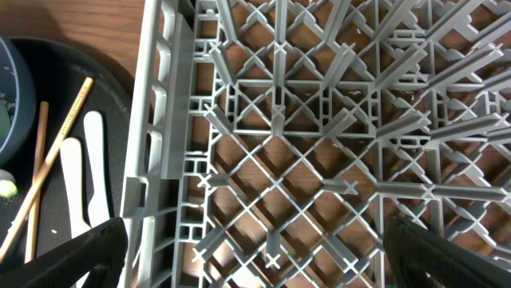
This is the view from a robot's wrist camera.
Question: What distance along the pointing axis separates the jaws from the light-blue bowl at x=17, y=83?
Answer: Approx. 19 cm

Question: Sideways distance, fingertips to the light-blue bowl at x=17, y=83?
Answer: 24 cm to the left

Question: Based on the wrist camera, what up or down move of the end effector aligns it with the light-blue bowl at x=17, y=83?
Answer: 2 cm up

